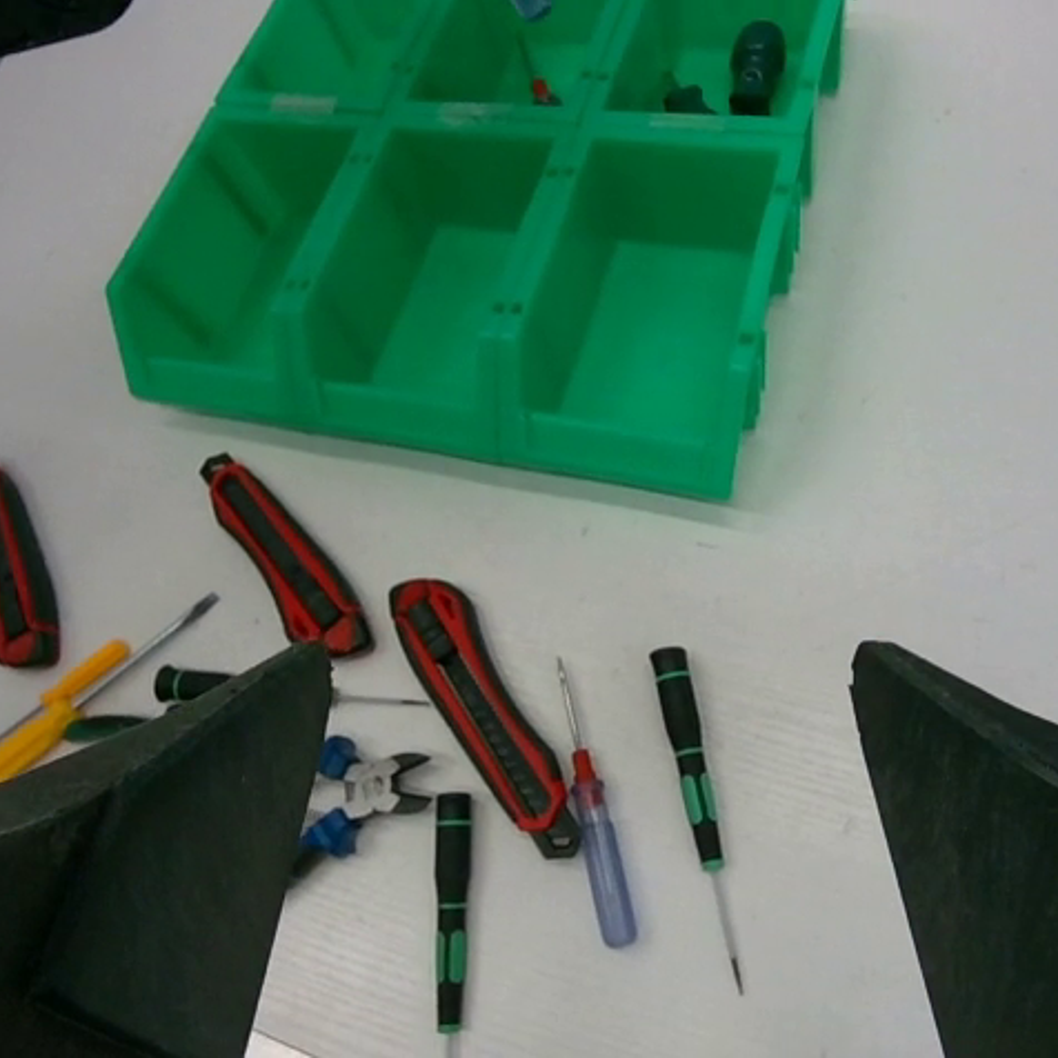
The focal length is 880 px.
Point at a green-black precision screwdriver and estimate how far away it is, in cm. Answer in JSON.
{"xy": [672, 670], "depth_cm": 39.8}
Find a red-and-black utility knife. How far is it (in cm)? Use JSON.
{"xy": [316, 603], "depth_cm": 44.2}
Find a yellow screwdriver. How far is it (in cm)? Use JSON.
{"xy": [36, 734], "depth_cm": 44.9}
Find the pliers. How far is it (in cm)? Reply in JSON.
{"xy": [372, 781], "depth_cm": 40.1}
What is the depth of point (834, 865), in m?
0.366
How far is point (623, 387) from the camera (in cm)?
47.9
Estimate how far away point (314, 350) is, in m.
0.461
